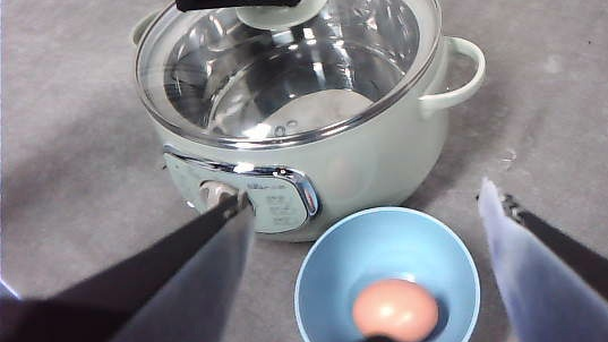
- The smooth brownish egg — how long is it? In mm, please.
- approximately 58mm
